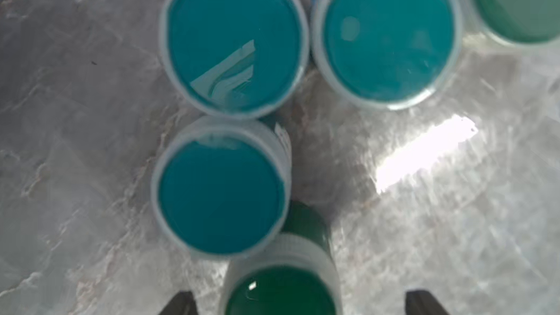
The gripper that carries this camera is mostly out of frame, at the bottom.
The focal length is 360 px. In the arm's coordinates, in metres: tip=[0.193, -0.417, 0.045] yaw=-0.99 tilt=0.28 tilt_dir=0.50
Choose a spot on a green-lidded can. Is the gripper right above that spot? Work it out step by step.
Green-lidded can: pixel (280, 307)
Where the gripper would land: (296, 309)
Offset right in the picture ≈ -0.004 m
Offset up in the picture ≈ 0.003 m
Picture right, in the arm's axes = (cos(yaw), sin(yaw)) = (cos(-0.99), sin(-0.99)) = (0.549, -0.836)
Picture up, in the arm's axes = (-sin(yaw), cos(yaw)) = (0.836, 0.549)
Move = offset right × picture right + offset up × picture up = -0.004 × (0.549, -0.836) + 0.003 × (0.836, 0.549) = (0.000, 0.005) m
Goal = tip + move = (0.193, -0.417) + (0.000, 0.005) = (0.193, -0.412) m
Distance to move = √(0.000² + 0.005²) = 0.005 m
Lined up (within 0.02 m)? 0.005 < 0.02, so yes
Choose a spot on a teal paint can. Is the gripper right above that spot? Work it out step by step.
Teal paint can: pixel (234, 37)
Where the gripper would land: (296, 309)
Offset right in the picture ≈ -0.014 m
Offset up in the picture ≈ 0.066 m
Picture right, in the arm's axes = (cos(yaw), sin(yaw)) = (cos(-0.99), sin(-0.99)) = (0.549, -0.836)
Picture up, in the arm's axes = (-sin(yaw), cos(yaw)) = (0.836, 0.549)
Move = offset right × picture right + offset up × picture up = -0.014 × (0.549, -0.836) + 0.066 × (0.836, 0.549) = (0.047, 0.048) m
Goal = tip + move = (0.193, -0.417) + (0.047, 0.048) = (0.240, -0.369) m
Distance to move = √(0.047² + 0.048²) = 0.067 m
Lined up (within 0.02 m)? 0.067 ≥ 0.02, so no
